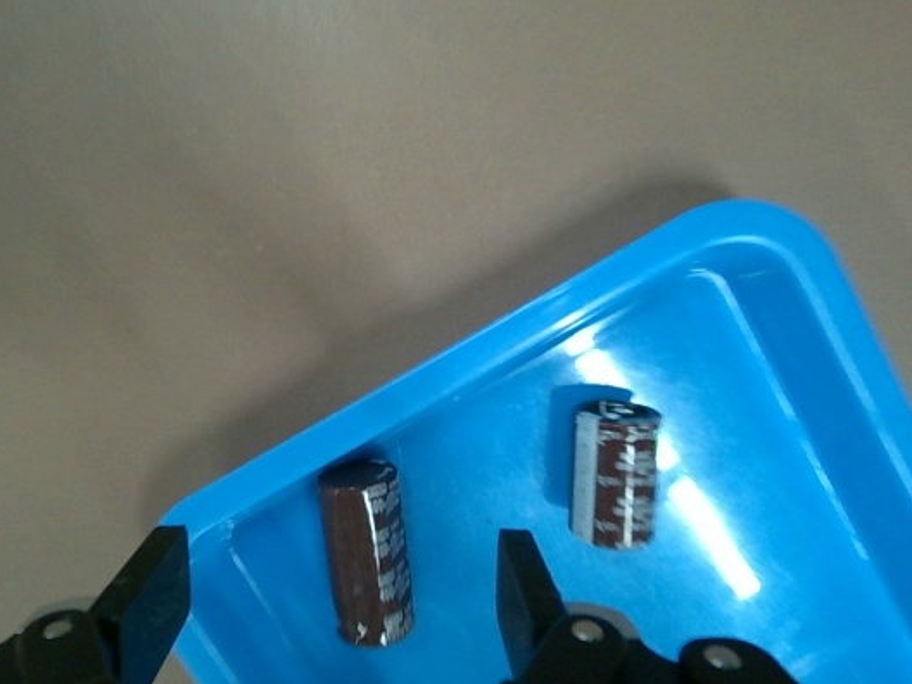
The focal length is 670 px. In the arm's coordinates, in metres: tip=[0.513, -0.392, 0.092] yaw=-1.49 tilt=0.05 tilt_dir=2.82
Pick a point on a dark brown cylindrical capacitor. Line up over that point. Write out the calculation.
Dark brown cylindrical capacitor: pixel (361, 493)
Going straight down, the gripper lands at: (357, 481)
Offset right in the image ≈ 0.002 m
Offset up in the image ≈ -0.003 m
Image right, in the arm's axes = (cos(yaw), sin(yaw)) = (cos(-1.49), sin(-1.49)) = (0.081, -0.997)
Image up, in the arm's axes = (-sin(yaw), cos(yaw)) = (0.997, 0.081)
Move = offset right × image right + offset up × image up = 0.002 × (0.081, -0.997) + (-0.003) × (0.997, 0.081) = (-0.003, -0.002) m
Target = tip + move = (0.513, -0.392) + (-0.003, -0.002) = (0.510, -0.394) m
Length of the move = √((-0.003)² + (-0.002)²) = 0.004 m
Lined up before the move (within 0.02 m)? 0.004 < 0.02, so yes
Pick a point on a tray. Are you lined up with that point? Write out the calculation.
Tray: pixel (790, 548)
Going straight down, the gripper lands at: (357, 481)
Offset right in the image ≈ 0.164 m
Offset up in the image ≈ -0.040 m
Image right, in the arm's axes = (cos(yaw), sin(yaw)) = (cos(-1.49), sin(-1.49)) = (0.081, -0.997)
Image up, in the arm's axes = (-sin(yaw), cos(yaw)) = (0.997, 0.081)
Move = offset right × image right + offset up × image up = 0.164 × (0.081, -0.997) + (-0.040) × (0.997, 0.081) = (-0.027, -0.167) m
Target = tip + move = (0.513, -0.392) + (-0.027, -0.167) = (0.486, -0.559) m
Length of the move = √((-0.027)² + (-0.167)²) = 0.169 m
Lined up (within 0.02 m)? 0.169 ≥ 0.02, so no
